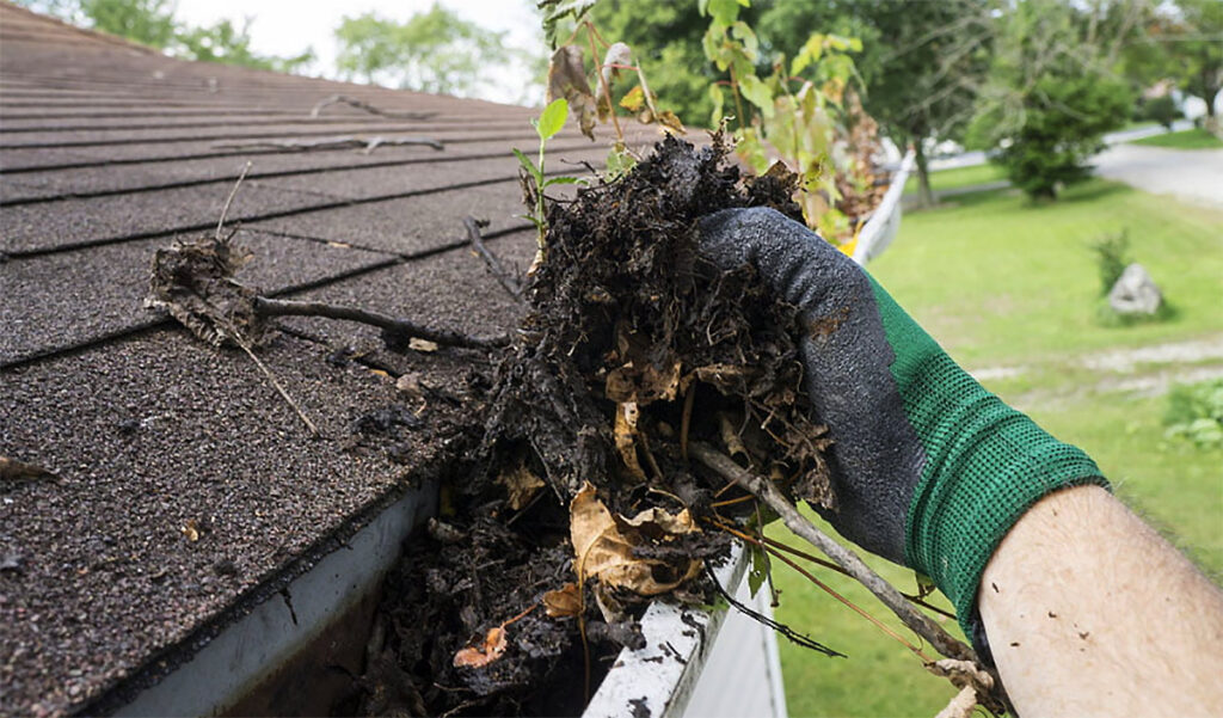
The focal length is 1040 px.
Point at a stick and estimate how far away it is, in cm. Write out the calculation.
Pixel: (833, 552)
Edge pixels: (692, 442), (975, 660)
Apparent size = √((975 - 692)² + (660 - 442)²) = 357 px
Real size ≈ 13.7 cm
Distance = focal length × real size / apparent size = 1040 × 13.7 / 357 = 39.9 cm
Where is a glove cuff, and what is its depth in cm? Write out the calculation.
Pixel: (976, 477)
Edge pixels: (966, 631), (990, 394)
Apparent size = √((990 - 966)² + (631 - 394)²) = 238 px
Real size ≈ 9.4 cm
Distance = focal length × real size / apparent size = 1040 × 9.4 / 238 = 41.1 cm
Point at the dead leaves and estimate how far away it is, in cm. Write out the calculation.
Pixel: (621, 545)
Edge pixels: (569, 526), (700, 571)
Apparent size = √((700 - 569)² + (571 - 526)²) = 139 px
Real size ≈ 5.2 cm
Distance = focal length × real size / apparent size = 1040 × 5.2 / 139 = 38.9 cm
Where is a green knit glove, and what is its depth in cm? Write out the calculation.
Pixel: (901, 413)
Edge pixels: (743, 212), (996, 546)
Apparent size = √((996 - 743)² + (546 - 212)²) = 419 px
Real size ≈ 17.1 cm
Distance = focal length × real size / apparent size = 1040 × 17.1 / 419 = 42.4 cm
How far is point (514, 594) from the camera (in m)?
0.400
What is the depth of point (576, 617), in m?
0.386
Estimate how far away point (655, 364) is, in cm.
42.4
